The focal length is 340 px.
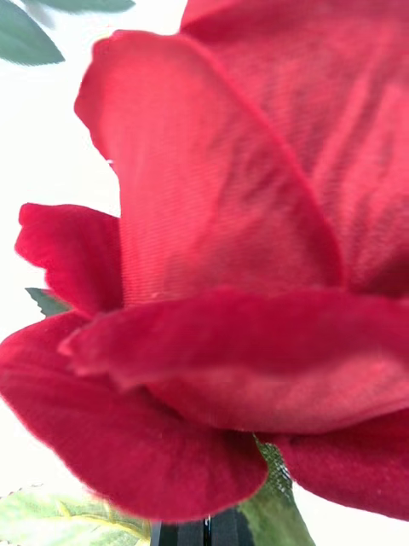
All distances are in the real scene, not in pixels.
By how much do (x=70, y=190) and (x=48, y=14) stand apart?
113 millimetres

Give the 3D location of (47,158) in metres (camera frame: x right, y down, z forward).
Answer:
(-0.106, -0.081, 0.232)

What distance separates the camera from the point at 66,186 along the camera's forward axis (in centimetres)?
23.7

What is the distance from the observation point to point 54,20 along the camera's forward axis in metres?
0.219

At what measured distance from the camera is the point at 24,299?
243 mm

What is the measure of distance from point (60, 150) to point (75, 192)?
3.0 centimetres

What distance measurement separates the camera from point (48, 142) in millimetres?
230

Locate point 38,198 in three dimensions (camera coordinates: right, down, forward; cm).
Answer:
(-11.3, -5.3, 23.4)

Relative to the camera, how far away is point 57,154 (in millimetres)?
233

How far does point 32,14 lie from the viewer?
8.48 inches

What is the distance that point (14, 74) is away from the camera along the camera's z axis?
0.220 meters

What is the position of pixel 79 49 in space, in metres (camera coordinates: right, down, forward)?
(-0.082, -0.153, 0.225)

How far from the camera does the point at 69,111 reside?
0.756ft

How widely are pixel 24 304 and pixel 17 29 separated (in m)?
0.183

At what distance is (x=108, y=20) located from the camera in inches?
8.88
